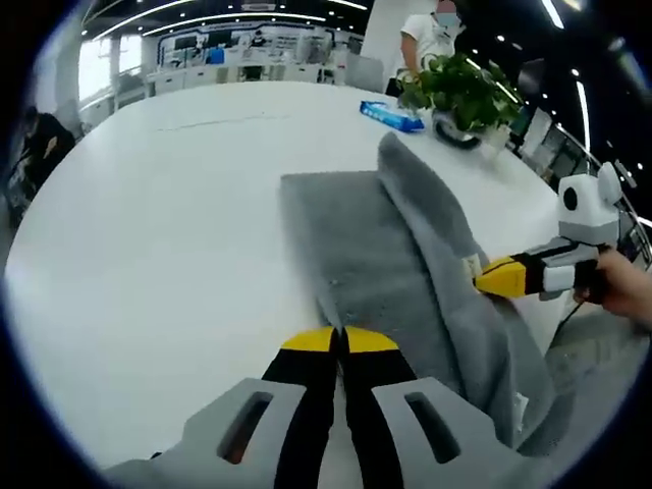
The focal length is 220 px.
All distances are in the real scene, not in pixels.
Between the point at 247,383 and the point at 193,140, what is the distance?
37.6 cm

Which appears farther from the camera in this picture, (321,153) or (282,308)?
(321,153)

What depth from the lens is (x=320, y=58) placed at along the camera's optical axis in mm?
2507

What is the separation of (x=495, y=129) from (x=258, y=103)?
2.252ft

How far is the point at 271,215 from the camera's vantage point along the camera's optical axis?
19.7 centimetres

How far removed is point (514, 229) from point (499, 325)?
11.23 inches

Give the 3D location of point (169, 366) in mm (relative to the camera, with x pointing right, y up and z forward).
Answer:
(-106, -84, 90)

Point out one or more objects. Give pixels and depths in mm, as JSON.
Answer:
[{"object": "grey towel", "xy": [357, 255], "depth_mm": 160}]

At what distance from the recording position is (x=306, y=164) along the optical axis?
0.273m

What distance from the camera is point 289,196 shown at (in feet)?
0.677

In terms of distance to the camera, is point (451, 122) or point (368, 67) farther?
point (368, 67)

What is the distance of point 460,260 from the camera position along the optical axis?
162 millimetres

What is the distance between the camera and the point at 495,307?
5.52 inches

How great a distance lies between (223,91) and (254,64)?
2369mm

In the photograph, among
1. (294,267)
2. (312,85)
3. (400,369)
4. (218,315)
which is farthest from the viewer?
(312,85)

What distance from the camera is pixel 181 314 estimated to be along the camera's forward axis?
117mm

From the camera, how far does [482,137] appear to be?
46.5 cm

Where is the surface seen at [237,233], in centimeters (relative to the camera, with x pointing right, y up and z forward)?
(-8.3, 0.3, 17.4)
